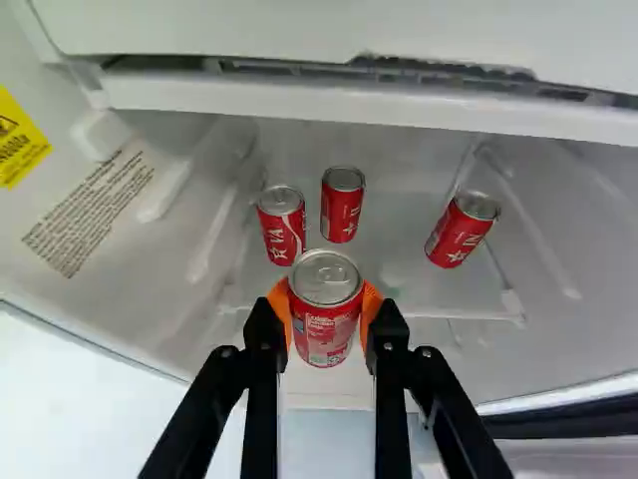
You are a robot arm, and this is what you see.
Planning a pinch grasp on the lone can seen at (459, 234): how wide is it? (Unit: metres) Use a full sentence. The real-world width of the lone can seen at (459, 234) is close to 0.057 metres.
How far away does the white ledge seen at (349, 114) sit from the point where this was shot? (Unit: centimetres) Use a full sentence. The white ledge seen at (349, 114) has a depth from the camera of 12.2 centimetres.
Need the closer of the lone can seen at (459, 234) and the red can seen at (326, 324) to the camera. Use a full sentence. In this photo, of the lone can seen at (459, 234) and the red can seen at (326, 324), the one closer to the camera is the red can.
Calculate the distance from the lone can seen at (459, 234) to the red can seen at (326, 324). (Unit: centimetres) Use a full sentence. From the lone can seen at (459, 234) to the red can seen at (326, 324) it is 21.7 centimetres.
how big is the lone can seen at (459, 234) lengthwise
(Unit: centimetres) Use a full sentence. Measured end to end, the lone can seen at (459, 234) is approximately 10.9 centimetres.
